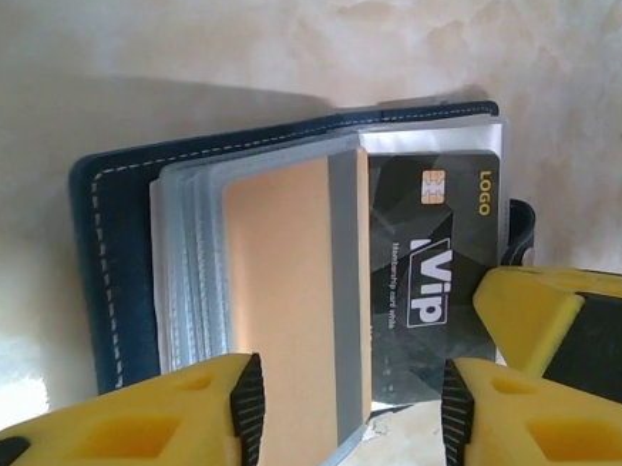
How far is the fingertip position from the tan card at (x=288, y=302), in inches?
Approximately 1.8 inches
